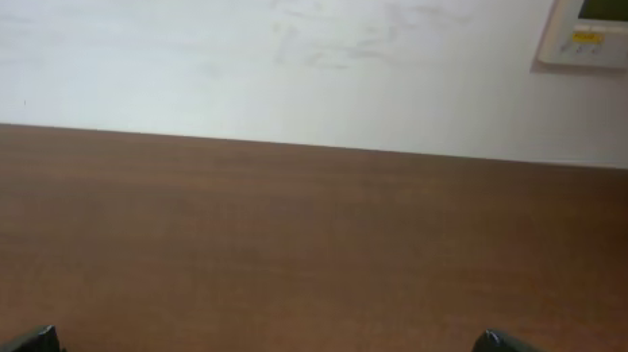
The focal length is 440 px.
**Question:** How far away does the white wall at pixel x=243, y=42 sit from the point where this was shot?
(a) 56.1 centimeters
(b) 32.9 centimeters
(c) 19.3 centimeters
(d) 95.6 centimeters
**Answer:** a

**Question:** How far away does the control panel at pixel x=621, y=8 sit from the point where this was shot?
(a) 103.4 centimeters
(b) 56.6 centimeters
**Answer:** b

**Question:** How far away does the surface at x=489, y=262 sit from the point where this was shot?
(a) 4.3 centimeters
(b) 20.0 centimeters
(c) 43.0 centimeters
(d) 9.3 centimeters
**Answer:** c

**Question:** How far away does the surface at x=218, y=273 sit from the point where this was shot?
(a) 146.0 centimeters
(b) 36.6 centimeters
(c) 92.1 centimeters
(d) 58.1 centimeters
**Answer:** b

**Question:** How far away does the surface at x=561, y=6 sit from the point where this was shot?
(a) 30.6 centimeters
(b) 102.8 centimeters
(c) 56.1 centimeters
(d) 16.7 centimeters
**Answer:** c

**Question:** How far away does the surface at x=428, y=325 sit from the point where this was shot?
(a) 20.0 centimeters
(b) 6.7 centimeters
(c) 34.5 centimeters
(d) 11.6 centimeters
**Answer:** c

